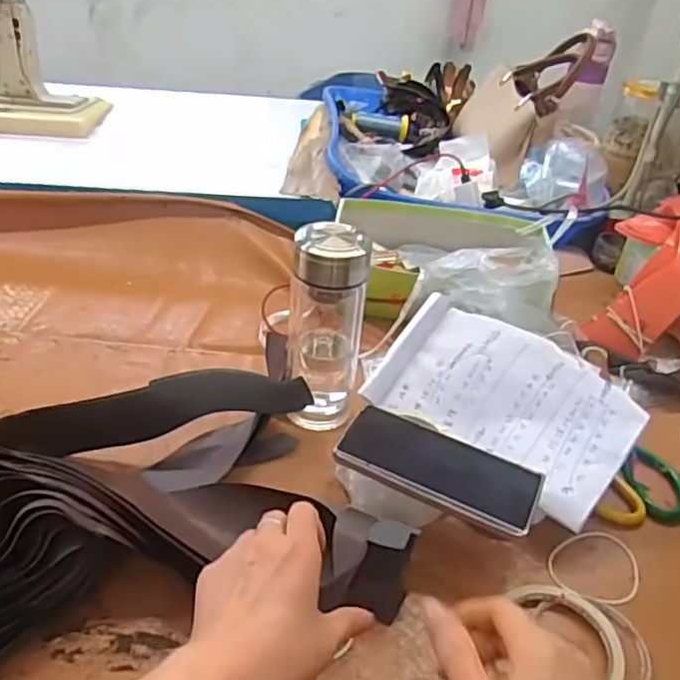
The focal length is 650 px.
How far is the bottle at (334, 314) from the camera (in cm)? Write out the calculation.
Edges: (334, 221), (317, 431)
Real size across the line of sight ≈ 20.0 cm
Size in the image = √((334 − 317)² + (431 − 221)²) = 211 px
Depth = focal length × real size / size in the image = 650 × 20.0 / 211 = 61.6 cm
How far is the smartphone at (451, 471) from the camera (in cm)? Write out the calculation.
Edges: (345, 430), (535, 511)
Real size across the line of sight ≈ 16.9 cm
Size in the image = √((535 − 345)² + (511 − 430)²) = 207 px
Depth = focal length × real size / size in the image = 650 × 16.9 / 207 = 53.1 cm
